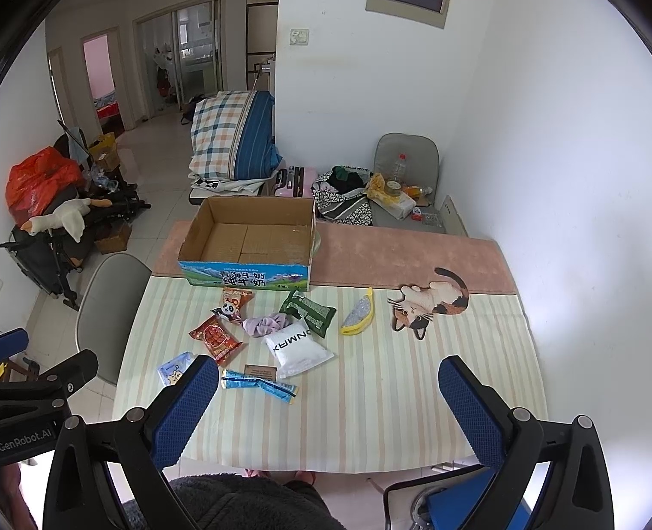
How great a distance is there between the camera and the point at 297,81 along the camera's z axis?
106.4 cm

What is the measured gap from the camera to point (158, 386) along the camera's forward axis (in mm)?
494

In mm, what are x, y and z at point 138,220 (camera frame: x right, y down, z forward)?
(-1516, -379, 1731)

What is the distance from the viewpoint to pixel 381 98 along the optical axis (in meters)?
1.13

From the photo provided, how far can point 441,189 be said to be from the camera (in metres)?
1.39

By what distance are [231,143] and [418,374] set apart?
132.4cm

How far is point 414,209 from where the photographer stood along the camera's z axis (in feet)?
4.45

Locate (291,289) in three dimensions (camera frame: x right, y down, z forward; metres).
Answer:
(-0.088, 0.061, 0.671)

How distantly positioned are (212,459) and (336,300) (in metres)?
0.50

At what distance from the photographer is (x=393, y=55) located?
929 mm

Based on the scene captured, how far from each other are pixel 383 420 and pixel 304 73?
1394 mm

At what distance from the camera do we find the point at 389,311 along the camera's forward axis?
0.68m

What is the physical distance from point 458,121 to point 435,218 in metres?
0.58

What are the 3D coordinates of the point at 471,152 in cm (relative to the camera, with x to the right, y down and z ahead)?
(69.6, -55.0, 105.6)

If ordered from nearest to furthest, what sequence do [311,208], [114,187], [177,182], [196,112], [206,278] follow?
1. [206,278]
2. [311,208]
3. [196,112]
4. [114,187]
5. [177,182]

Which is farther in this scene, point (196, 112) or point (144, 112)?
point (144, 112)

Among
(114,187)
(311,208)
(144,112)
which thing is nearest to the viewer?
(311,208)

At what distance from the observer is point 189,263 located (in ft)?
1.87

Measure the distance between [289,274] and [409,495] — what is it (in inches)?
32.69

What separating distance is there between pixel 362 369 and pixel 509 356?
464 mm

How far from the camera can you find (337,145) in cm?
136.9

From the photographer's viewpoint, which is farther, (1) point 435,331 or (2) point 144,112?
(2) point 144,112

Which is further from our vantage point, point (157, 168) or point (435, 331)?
point (157, 168)
